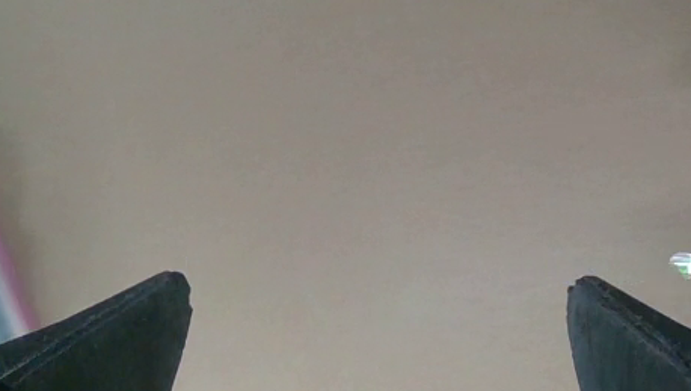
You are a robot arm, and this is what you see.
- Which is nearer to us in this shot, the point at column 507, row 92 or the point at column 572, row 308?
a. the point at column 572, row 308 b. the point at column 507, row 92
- a. the point at column 572, row 308
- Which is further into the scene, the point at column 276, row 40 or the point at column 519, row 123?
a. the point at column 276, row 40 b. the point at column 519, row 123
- a. the point at column 276, row 40
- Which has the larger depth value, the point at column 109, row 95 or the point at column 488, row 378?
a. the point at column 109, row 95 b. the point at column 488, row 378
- a. the point at column 109, row 95
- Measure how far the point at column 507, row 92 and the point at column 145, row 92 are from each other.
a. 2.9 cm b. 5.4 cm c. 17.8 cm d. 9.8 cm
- c. 17.8 cm
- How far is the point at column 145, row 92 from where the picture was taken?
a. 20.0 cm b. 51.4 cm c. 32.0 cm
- c. 32.0 cm
